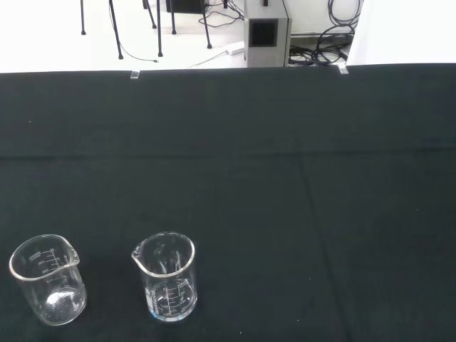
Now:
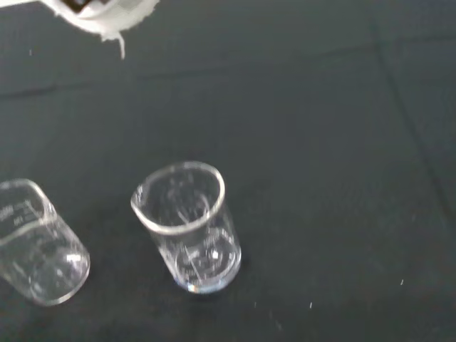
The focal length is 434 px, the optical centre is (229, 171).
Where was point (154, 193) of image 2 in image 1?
[146, 250]
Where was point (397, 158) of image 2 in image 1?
[304, 237]
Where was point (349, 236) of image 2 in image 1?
[269, 289]
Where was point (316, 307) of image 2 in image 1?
[245, 334]
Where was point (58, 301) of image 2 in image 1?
[63, 323]
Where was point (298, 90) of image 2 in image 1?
[243, 181]
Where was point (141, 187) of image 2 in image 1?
[138, 245]
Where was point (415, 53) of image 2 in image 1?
[324, 163]
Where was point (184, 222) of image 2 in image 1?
[164, 272]
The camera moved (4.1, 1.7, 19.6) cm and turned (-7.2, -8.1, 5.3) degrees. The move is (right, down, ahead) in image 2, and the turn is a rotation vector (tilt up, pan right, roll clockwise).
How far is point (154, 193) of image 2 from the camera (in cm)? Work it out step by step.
Match in image 1: (146, 250)
Lens distortion: small
With the camera's turn undone = (146, 250) rotated by (7.2, 8.1, -5.3) degrees = (214, 198)
Disparity in x = 214 − 154 = 60 px
Pixels from centre = 214 − 229 = -15 px
Depth = (focal length × move right − pixels from centre × move ahead) ÷ disparity = (434 × 4.1 − (-15) × 19.6) ÷ 60 = (1779.4 − (-294)) ÷ 60 = 2073.4 ÷ 60 = 34.6 cm
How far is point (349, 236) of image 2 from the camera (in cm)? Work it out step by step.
Match in image 1: (269, 289)
Lens distortion: small
With the camera's turn undone = (269, 289) rotated by (7.2, 8.1, -5.3) degrees = (339, 227)
Disparity in x = 339 − 349 = -10 px
Pixels from centre = 339 − 229 = 110 px
Depth = (focal length × move right − pixels from centre × move ahead) ÷ disparity = (434 × 4.1 − 110 × 19.6) ÷ (-10) = (1779.4 − 2156) ÷ (-10) = -376.6 ÷ (-10) = 37.7 cm
